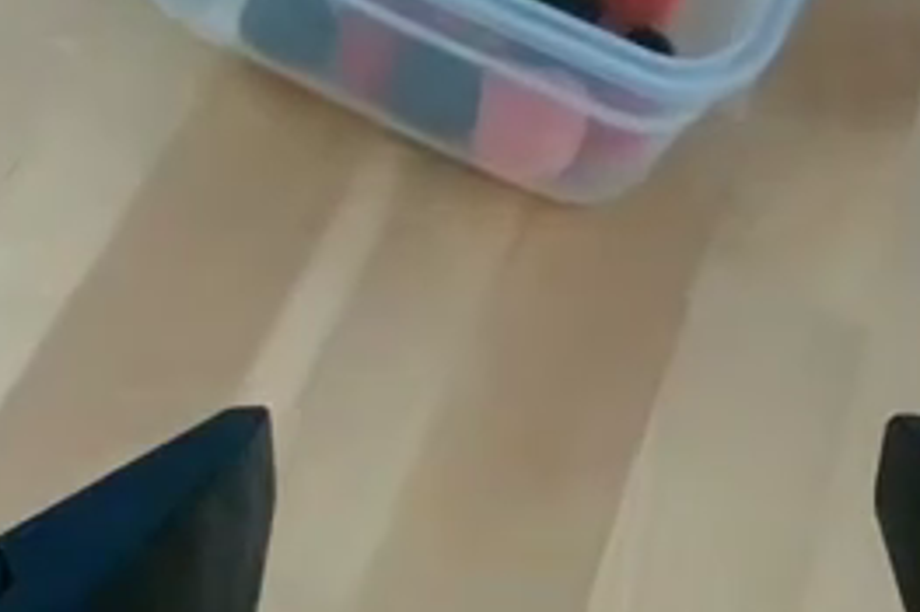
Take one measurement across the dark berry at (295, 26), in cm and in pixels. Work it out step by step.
True size ≈ 2.4 cm
Opposite edges: (246, 2), (333, 46)
Apparent size = sqrt((333 - 246)^2 + (46 - 2)^2) = 97 px
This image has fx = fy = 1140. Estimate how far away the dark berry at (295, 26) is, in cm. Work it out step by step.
Depth = focal length * true size / apparent size = 1140 * 2.4 / 97 = 28.2 cm
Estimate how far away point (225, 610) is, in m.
0.092
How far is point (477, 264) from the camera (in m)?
0.300
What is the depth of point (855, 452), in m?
0.292
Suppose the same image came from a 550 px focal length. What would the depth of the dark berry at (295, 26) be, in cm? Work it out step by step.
Depth = focal length * true size / apparent size = 550 * 2.4 / 97 = 13.6 cm
